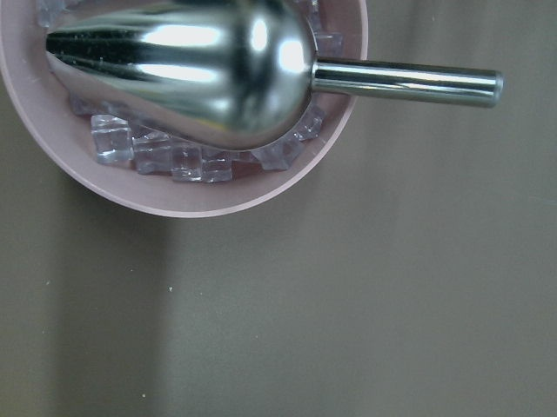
I want the depth gap: how far behind point x=336, y=95 is point x=275, y=291? Tell me briefly.
3.6 inches behind.
Let me know the depth of point x=345, y=375. Tell me briefly.
The camera is 14.2 inches from point x=345, y=375.
In this picture, how far from the camera is point x=57, y=69? Tell me briefly.
Around 9.0 inches.
What's the depth to point x=306, y=380? Tell me briefly.
Roughly 14.1 inches from the viewpoint.
is point x=318, y=252 further away than 9.5 inches from cam
Yes.
